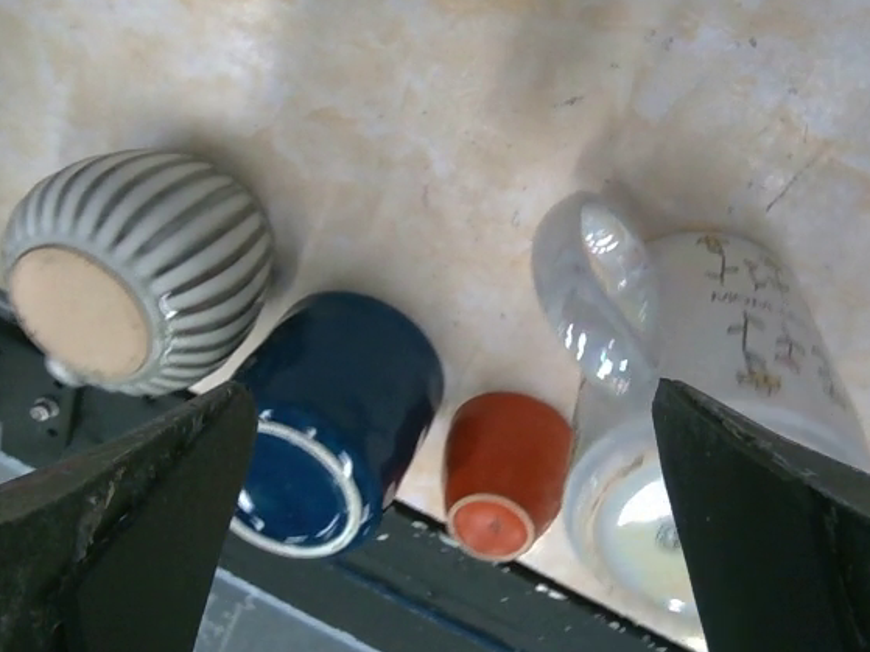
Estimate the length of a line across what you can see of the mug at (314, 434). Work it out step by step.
Physical size ~ 11.5 cm
Opposite edges: (260, 546), (380, 302)
Size in pixels = sqrt((380 - 260)**2 + (546 - 302)**2) = 272 px
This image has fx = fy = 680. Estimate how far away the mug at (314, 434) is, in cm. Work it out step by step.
Depth = focal length * physical size / size in pixels = 680 * 11.5 / 272 = 28.8 cm
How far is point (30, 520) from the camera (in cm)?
7.3
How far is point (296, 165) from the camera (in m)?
0.290
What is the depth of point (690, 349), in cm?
18.9
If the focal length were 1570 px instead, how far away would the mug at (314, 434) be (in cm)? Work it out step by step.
Depth = focal length * physical size / size in pixels = 1570 * 11.5 / 272 = 66.4 cm
